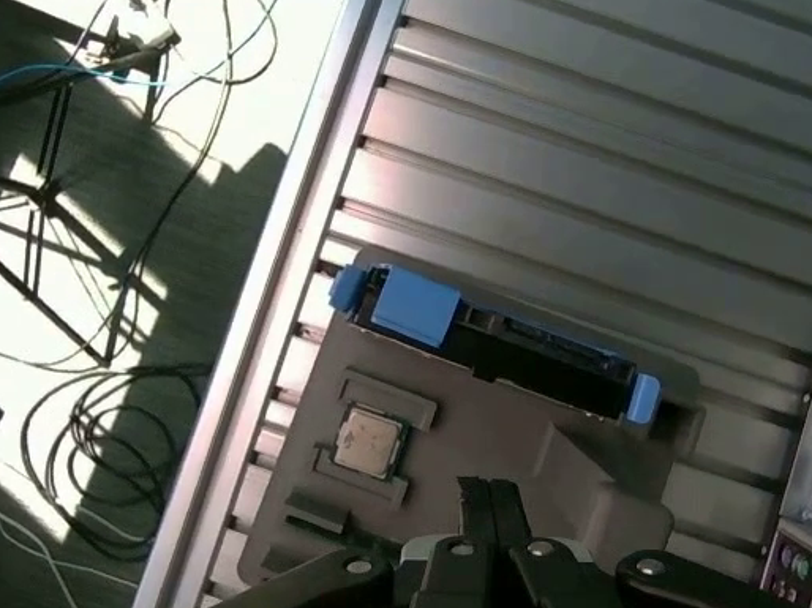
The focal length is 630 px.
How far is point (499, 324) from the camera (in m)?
0.222
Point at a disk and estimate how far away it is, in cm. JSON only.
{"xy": [495, 348], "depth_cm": 22.0}
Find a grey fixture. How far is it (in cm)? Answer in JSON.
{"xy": [495, 433], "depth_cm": 36.4}
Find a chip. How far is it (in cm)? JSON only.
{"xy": [365, 439], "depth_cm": 35.0}
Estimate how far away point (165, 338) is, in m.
1.200
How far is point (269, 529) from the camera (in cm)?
35.5
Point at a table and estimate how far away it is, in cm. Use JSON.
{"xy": [653, 117], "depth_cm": 38.5}
